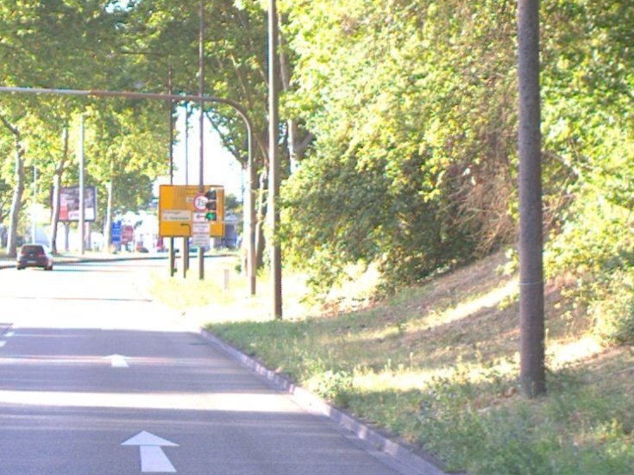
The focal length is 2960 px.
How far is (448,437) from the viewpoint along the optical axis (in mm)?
22819

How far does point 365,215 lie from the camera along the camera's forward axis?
58234mm

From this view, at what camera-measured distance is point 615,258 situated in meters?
34.0

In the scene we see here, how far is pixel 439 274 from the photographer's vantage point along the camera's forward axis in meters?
58.8

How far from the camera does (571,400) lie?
2543 centimetres

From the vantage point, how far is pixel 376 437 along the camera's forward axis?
2550 cm

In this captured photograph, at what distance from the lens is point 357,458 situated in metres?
22.7
